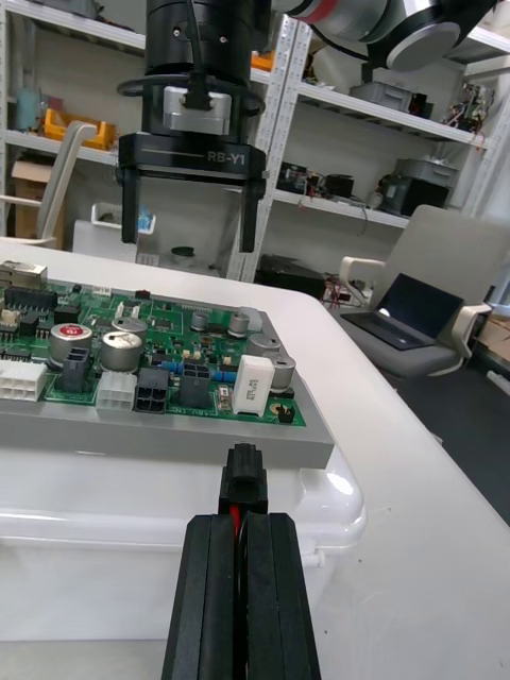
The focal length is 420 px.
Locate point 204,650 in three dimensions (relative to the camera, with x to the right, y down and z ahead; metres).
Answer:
(-0.008, 0.056, 0.073)

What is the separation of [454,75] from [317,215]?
4.485 feet

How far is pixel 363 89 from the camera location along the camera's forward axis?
2.490 meters

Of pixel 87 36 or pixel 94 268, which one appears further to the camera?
pixel 87 36

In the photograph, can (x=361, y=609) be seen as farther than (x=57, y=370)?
Yes

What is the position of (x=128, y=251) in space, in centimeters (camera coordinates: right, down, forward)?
(-75.1, -53.2, 253.8)

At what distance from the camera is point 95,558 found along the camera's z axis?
0.188 meters

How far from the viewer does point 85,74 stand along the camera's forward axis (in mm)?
2473

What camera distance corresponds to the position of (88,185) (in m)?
2.637

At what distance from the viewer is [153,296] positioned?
30.6 cm

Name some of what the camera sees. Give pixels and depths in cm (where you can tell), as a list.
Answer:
- board (159, 367)
- small black plug (241, 480): 11.7 cm

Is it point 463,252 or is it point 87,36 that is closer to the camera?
point 463,252

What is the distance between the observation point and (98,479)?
0.173 metres

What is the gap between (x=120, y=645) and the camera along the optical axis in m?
0.218

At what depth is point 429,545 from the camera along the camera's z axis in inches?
13.13

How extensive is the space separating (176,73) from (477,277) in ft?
5.022

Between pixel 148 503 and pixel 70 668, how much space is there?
10.6cm

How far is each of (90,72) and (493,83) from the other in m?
2.521
